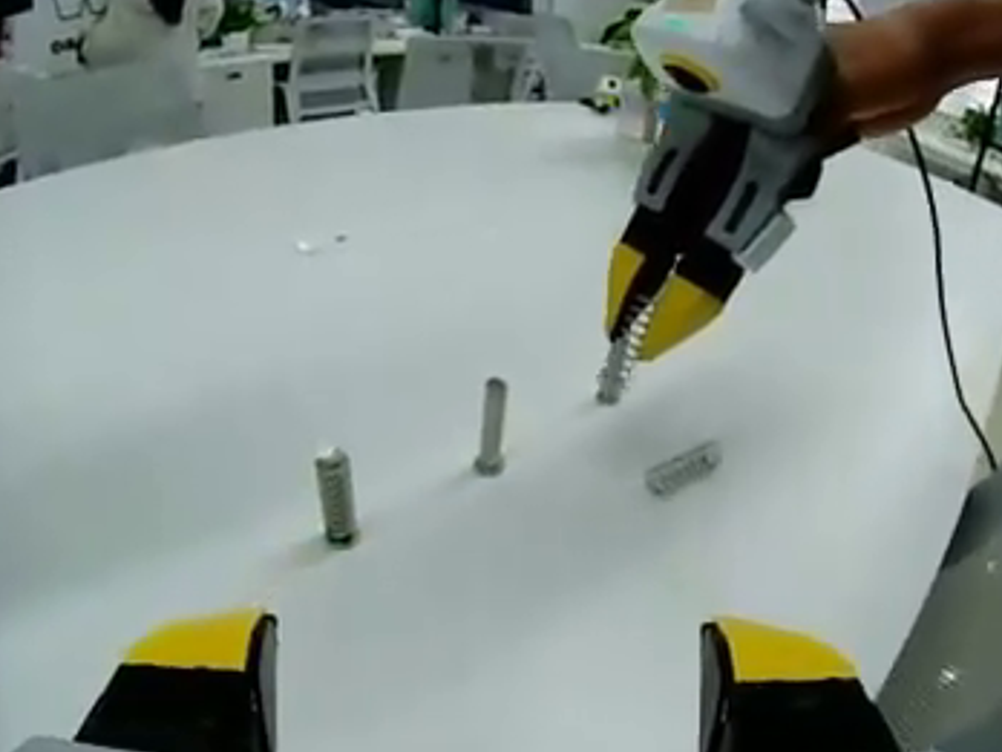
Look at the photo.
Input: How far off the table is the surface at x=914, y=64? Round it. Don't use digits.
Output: Twenty-five centimetres.
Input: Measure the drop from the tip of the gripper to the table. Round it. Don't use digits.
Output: Thirteen centimetres.
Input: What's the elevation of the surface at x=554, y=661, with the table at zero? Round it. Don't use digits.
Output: Zero centimetres.
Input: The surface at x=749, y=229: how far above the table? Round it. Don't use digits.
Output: Sixteen centimetres.
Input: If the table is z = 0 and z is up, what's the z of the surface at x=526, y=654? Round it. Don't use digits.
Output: Zero centimetres.
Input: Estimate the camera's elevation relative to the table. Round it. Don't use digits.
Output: Twenty-four centimetres.
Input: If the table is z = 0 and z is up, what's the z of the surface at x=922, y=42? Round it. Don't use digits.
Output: Twenty-seven centimetres.
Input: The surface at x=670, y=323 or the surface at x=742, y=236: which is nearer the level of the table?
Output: The surface at x=670, y=323.
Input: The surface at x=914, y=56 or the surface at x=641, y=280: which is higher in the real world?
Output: The surface at x=914, y=56.
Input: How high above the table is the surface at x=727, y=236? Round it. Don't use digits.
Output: Fifteen centimetres.
